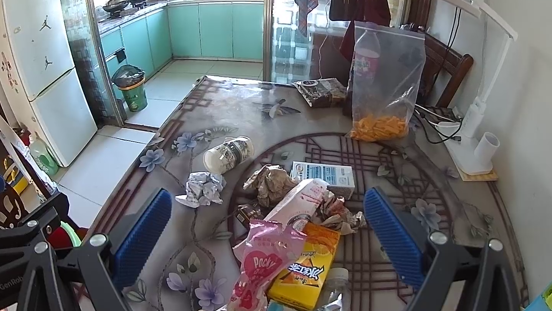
[request] Find the flowered table. Give the pixel, then the depth in millimetres. If something is missing from the image, reply "none".
[reply] (404, 157), 483mm
[request] Give the pixel coordinates of a yellow drink carton. If something is missing from the image, reply "none".
[reply] (306, 269)
[request] Point to a crumpled white paper ball, then give the depth in millimetres. If something is missing from the image, reply "none".
[reply] (202, 188), 358mm
